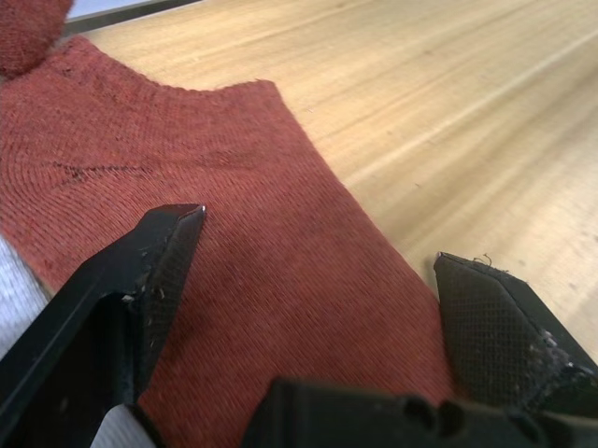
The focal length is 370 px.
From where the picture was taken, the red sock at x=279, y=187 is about 11 cm away.
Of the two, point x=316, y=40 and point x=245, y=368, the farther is point x=316, y=40.
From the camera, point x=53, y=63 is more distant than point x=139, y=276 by 6 cm.
